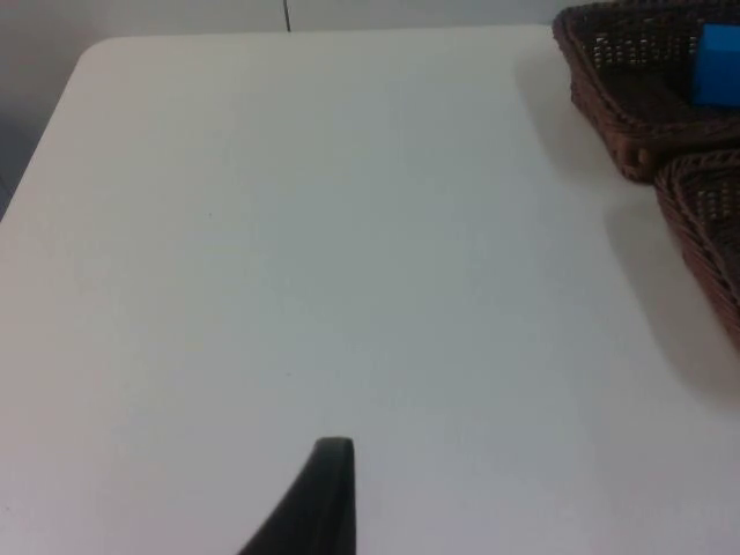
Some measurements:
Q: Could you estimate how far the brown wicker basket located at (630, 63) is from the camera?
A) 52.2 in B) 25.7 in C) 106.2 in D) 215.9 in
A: B
